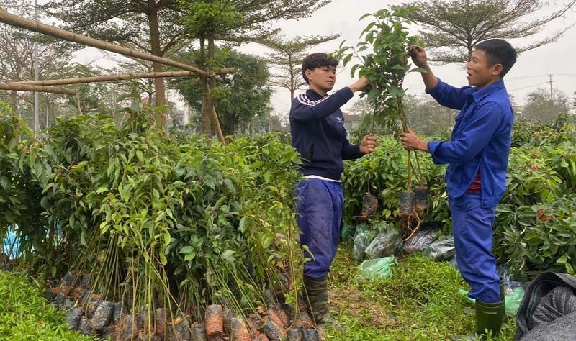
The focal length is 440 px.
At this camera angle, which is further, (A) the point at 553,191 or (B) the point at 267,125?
(B) the point at 267,125

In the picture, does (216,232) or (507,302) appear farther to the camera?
(507,302)

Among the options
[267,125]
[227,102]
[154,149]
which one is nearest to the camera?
[154,149]

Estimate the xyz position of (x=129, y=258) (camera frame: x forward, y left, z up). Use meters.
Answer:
(2.20, 0.79, -0.44)

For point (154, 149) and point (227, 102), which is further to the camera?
point (227, 102)

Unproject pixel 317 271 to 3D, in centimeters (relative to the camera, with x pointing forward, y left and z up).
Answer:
(265, -18, -60)

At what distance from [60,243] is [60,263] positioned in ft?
0.41

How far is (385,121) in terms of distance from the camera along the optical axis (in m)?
2.89

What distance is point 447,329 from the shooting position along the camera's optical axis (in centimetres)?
274

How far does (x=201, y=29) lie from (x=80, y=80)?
6928 millimetres

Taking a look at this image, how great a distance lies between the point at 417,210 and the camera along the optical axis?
3.10 m

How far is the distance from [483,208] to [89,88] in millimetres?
16596

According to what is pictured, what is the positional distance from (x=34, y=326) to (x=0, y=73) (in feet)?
66.4

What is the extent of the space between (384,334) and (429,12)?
2358cm

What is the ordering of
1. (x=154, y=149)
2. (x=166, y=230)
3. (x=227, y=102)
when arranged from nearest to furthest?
(x=166, y=230)
(x=154, y=149)
(x=227, y=102)

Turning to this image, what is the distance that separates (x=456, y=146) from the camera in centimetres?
240

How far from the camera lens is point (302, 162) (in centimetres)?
274

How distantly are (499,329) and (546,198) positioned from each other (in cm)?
118

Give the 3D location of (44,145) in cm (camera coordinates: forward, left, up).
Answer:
(261, 143, 15)

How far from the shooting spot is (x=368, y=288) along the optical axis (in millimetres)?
3402

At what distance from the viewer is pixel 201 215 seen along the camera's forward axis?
2.36m

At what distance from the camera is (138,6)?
47.5 feet

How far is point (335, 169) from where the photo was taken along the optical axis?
2.81 meters
